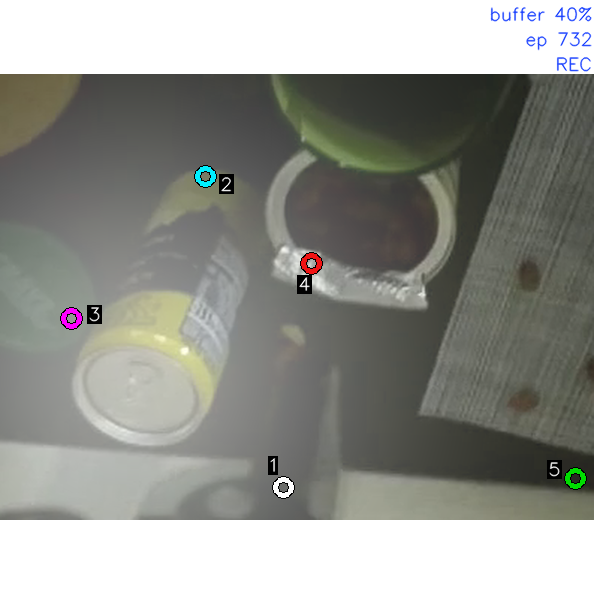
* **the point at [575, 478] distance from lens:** 64.6 cm.
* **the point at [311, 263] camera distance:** 50.8 cm.
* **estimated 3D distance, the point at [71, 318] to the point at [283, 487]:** 52.0 cm.
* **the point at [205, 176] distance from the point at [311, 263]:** 7.9 cm.
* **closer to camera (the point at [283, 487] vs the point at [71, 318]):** The point at [283, 487].
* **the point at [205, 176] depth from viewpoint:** 54.9 cm.
